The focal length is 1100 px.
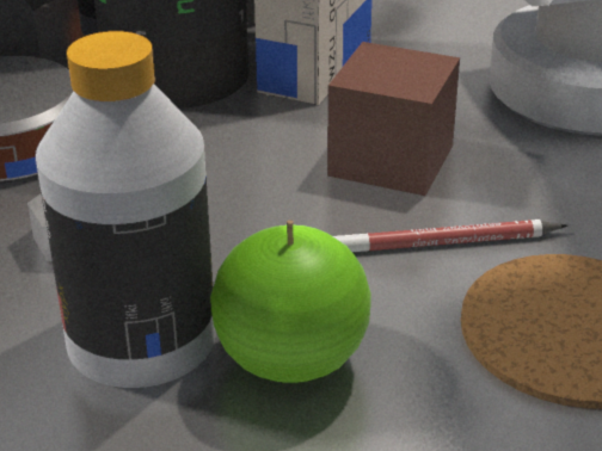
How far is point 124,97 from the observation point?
1.277 ft

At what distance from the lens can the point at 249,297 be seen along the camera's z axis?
1.360ft

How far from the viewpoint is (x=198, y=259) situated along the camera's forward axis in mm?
430

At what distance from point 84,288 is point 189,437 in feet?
0.23

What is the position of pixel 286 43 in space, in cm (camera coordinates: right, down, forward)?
(-0.8, -10.3, 62.2)

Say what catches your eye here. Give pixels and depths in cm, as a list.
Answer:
- cube (392,117): 54.0 cm
- coaster (577,331): 46.6 cm
- bottle (127,220): 39.9 cm

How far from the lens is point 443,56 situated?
1.867ft

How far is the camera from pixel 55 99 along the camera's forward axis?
0.57 metres

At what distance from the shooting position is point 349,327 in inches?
16.54

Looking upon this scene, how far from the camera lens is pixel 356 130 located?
1.811ft

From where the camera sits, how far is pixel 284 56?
62.7 centimetres

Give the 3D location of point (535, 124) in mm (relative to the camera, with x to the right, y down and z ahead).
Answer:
(132, -57, 617)
